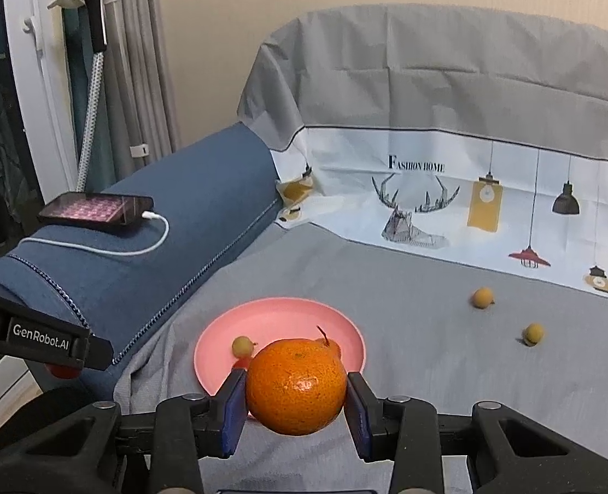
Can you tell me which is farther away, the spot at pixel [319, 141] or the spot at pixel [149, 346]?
the spot at pixel [319, 141]
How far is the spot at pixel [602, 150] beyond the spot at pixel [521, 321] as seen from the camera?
4.9 inches
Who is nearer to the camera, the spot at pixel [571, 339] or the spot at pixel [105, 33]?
the spot at pixel [571, 339]
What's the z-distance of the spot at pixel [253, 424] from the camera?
15.5 inches
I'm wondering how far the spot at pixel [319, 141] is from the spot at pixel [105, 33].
22.2 inches
